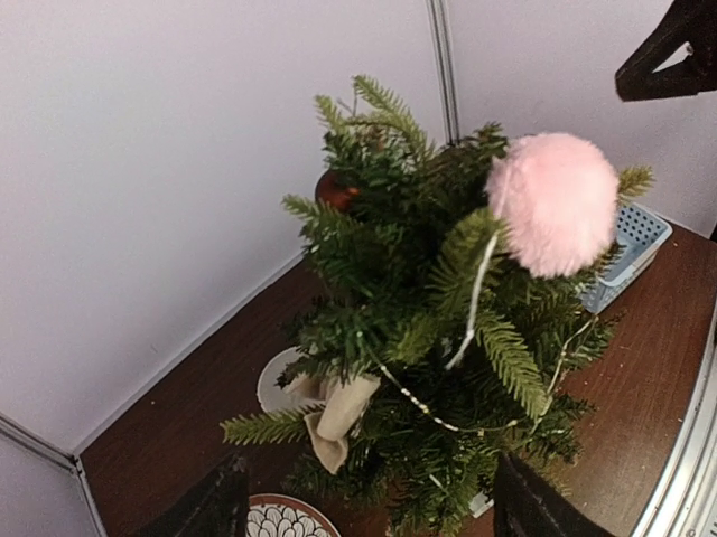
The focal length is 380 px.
Would it be a mistake to describe the fluffy pink pom-pom near x=553, y=185 as being to the right of the tree near x=397, y=257 in this photo?

no

Suppose the image is rotated so its right edge becomes the top edge. Would the tree near x=397, y=257 be above or below the fluffy pink pom-pom near x=553, y=185?

below

